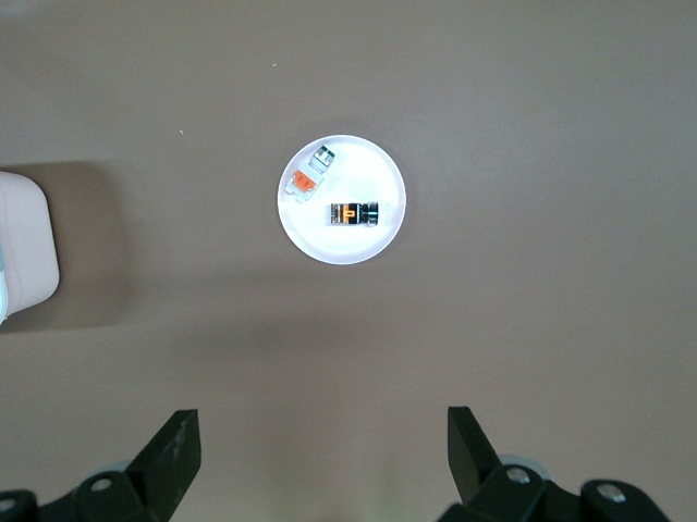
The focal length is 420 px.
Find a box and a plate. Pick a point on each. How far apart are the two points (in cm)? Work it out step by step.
Box: at (24, 250), depth ≈ 56.6 cm
Plate: at (328, 245), depth ≈ 62.7 cm
Offset in the image plane ≈ 40.9 cm
Depth offset = 62.7 - 56.6 = 6.1 cm
Total distance = sqrt(offset in the image plane^2 + depth offset^2) = sqrt(40.9^2 + 6.1^2) = 41.4 cm
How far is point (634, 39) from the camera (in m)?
0.571
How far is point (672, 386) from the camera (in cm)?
64.0
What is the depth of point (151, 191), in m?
0.628
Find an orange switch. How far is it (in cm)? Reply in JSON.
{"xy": [354, 213], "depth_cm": 61.4}
